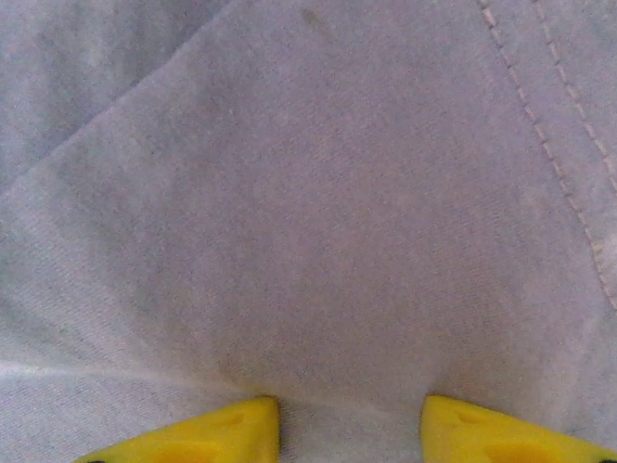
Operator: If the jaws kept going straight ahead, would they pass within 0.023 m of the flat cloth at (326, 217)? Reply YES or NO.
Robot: NO
